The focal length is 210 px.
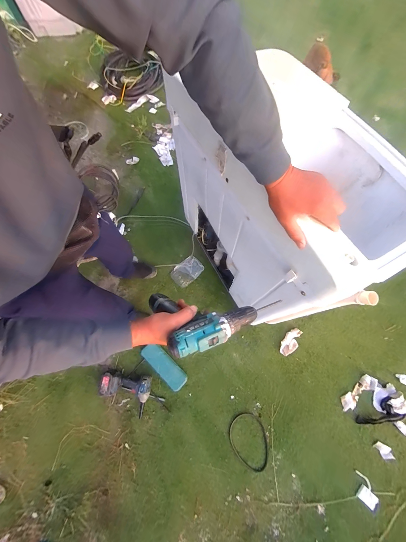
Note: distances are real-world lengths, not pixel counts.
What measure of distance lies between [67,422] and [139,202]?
140.7 centimetres

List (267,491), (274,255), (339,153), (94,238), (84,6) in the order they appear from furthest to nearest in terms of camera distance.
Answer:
(267,491) → (339,153) → (274,255) → (94,238) → (84,6)

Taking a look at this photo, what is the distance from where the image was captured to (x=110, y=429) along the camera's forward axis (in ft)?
3.698

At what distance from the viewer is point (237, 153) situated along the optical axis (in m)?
0.349

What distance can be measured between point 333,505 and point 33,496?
146.2 cm

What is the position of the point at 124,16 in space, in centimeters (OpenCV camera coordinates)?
(-7.0, -22.7, 19.0)

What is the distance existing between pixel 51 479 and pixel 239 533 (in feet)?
3.106

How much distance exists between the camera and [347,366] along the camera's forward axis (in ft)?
3.985

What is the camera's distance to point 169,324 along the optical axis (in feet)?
1.331

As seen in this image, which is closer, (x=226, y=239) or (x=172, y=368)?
(x=226, y=239)

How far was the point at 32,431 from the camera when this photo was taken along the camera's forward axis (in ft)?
3.644

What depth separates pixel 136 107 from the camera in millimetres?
1947

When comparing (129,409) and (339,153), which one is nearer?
(339,153)

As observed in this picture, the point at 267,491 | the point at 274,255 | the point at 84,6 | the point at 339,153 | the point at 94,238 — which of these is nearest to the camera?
the point at 84,6

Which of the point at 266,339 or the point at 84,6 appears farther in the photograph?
the point at 266,339

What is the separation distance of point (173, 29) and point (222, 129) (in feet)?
0.417

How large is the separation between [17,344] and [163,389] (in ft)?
3.303

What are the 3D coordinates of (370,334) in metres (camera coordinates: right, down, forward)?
(0.979, 0.370, 1.247)

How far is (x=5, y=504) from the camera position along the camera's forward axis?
1.015 m

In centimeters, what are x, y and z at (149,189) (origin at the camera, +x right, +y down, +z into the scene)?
(-40.8, -61.8, 162.1)

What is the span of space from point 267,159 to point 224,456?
1.342 meters

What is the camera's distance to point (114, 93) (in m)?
1.968

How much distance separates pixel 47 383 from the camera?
3.868 feet
